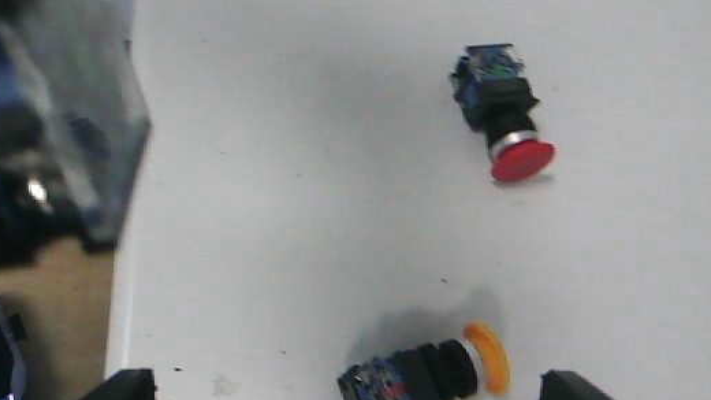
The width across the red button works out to 3.6 centimeters.
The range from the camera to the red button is 38.0 centimeters.
